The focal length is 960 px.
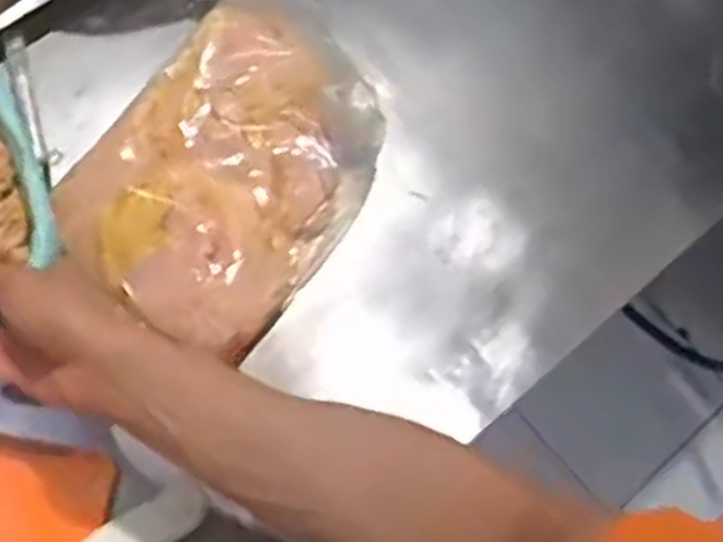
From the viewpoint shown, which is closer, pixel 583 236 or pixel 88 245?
pixel 88 245

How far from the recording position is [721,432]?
163.4 cm

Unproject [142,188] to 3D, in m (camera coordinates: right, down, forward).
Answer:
(-0.158, -0.059, 0.675)

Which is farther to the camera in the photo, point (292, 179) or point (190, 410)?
point (292, 179)

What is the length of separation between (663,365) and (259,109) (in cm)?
115.7

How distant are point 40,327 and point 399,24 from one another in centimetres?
50.9

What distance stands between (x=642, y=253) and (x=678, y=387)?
2.616 ft

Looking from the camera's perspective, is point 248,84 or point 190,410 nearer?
point 190,410

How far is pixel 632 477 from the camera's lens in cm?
169.8

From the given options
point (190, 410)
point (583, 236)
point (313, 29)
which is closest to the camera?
point (190, 410)

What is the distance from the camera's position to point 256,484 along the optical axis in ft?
1.678

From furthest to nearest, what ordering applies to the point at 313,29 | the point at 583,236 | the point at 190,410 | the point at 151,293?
the point at 583,236 > the point at 313,29 > the point at 151,293 > the point at 190,410

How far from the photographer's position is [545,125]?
93.5 cm

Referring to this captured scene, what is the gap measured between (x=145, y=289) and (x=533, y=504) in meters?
0.302

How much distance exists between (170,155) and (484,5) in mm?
364

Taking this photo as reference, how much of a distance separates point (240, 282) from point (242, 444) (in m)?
0.179

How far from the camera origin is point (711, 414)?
1.675 m

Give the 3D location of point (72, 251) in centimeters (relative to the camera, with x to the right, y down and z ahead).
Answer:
(-20.5, -1.3, 66.1)

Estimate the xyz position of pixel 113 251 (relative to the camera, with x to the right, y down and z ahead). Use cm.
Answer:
(-17.5, -1.3, 66.2)

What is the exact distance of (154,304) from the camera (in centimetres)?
66.1

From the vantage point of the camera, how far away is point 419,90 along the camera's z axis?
93.5 cm

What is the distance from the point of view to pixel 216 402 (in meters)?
0.519

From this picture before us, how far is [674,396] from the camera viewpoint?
5.531 feet
